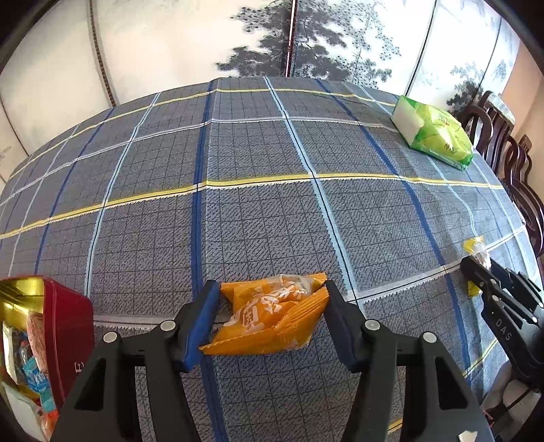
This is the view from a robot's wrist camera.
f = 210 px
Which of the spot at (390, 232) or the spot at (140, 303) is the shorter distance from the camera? spot at (140, 303)
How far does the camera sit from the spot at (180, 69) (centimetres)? 37.3
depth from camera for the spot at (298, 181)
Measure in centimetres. 18.0
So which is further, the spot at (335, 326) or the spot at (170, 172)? spot at (170, 172)
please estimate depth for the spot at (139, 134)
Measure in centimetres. 21.9
